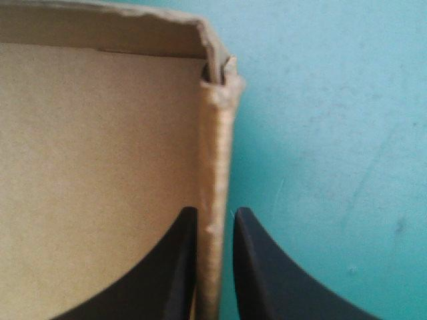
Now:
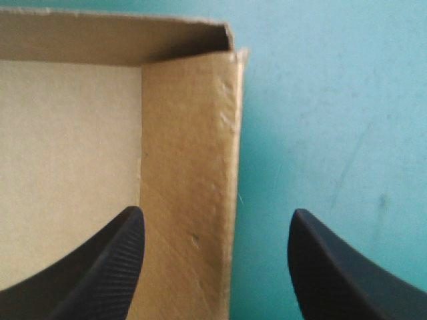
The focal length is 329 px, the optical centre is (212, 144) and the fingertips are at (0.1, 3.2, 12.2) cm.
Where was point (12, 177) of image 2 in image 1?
out of view
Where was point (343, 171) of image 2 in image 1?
[356, 188]
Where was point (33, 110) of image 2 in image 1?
out of view
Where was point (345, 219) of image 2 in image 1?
[355, 246]
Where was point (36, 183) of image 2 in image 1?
out of view
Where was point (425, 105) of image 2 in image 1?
out of view
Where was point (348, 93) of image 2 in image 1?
[369, 92]
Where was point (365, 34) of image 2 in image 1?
[393, 19]
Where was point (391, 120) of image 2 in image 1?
[417, 128]
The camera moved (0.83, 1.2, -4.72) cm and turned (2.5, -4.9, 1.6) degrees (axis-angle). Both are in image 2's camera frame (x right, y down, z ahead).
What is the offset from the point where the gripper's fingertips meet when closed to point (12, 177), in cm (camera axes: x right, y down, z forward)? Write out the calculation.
Match in image 1: out of view, so can't triangulate
Depth ≈ 23.7 cm
Right of the camera = (x - centre x) · depth / focal length = (12 - 212) · 23.7 / 329 = -14.4 cm
Down from the camera = (y - centre y) · depth / focal length = (177 - 144) · 23.7 / 329 = 2.4 cm
Offset = (right, down, depth) - fingertips = (-14.4, 2.4, 23.7) - (0.1, 3.2, 12.2) = (-14.5, -0.8, 11.5) cm
Is that point where the fingertips would close? no
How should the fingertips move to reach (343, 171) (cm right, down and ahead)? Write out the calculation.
Match in image 1: (356, 188)
Lens distortion: small
Corrected for the turn = (356, 188) rotated by (-2.5, 4.9, -1.6) degrees = (394, 200)
Parallax in x = 394 - 343 = 51 px
Pixels from centre = 394 - 212 = 182 px
Depth = (focal length · move right - pixels from centre · move ahead) / parallax = (329 · 0.83 - 182 · (-4.72)) / 51 = (273.07 - (-859.04)) / 51 = 1132.11 / 51 = 22.2 cm
Right of the camera = (x - centre x) · depth / focal length = (343 - 212) · 22.2 / 329 = 8.8 cm
Down from the camera = (y - centre y) · depth / focal length = (171 - 144) · 22.2 / 329 = 1.8 cm
Offset = (right, down, depth) - fingertips = (8.8, 1.8, 22.2) - (0.1, 3.2, 12.2) = (8.7, -1.4, 10.0) cm
Is that point where the fingertips would close? no
